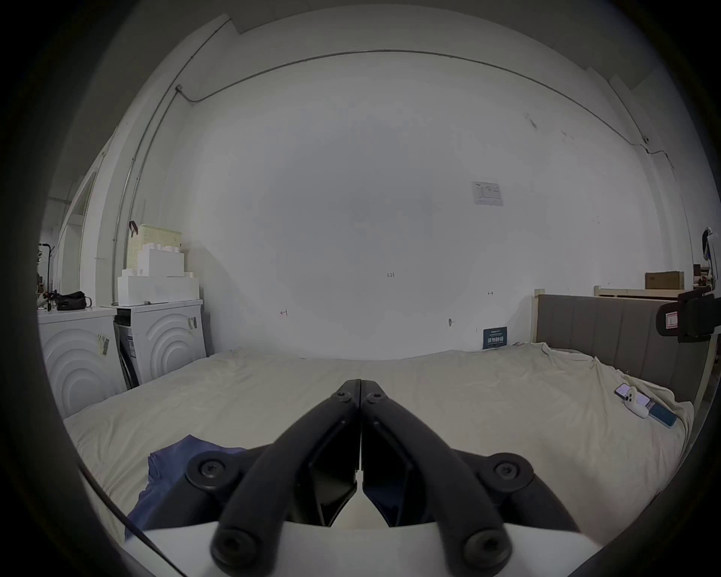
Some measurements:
Seen from the camera, the spot at pixel column 458, row 246 lies at a depth of 1152 millimetres.
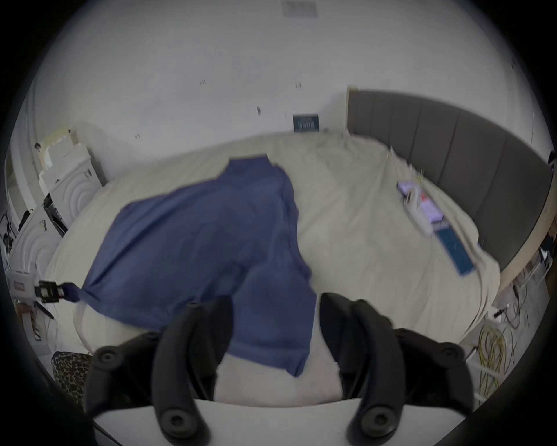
Seen from the camera, the spot at pixel column 336, row 127 lies at a depth of 1019 millimetres.
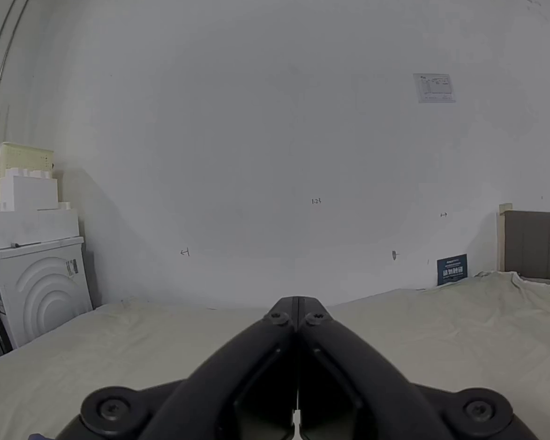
Seen from the camera, the spot at pixel column 275, row 322 lies at a depth of 94 millimetres.
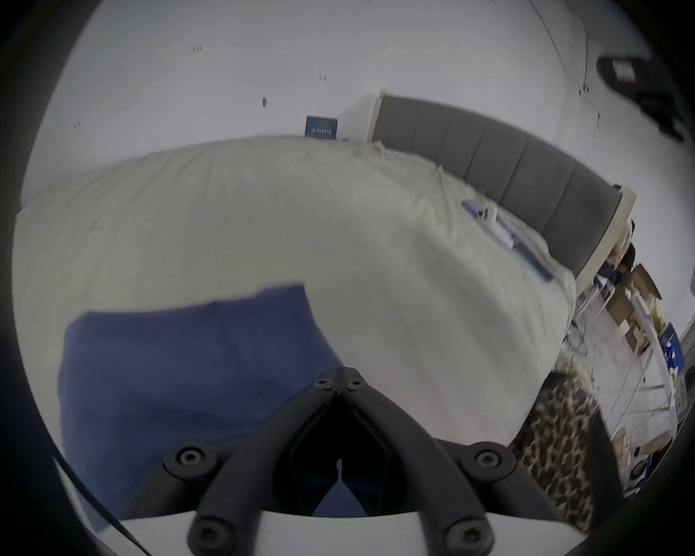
Seen from the camera, the spot at pixel column 346, row 298 lies at a depth of 219 millimetres.
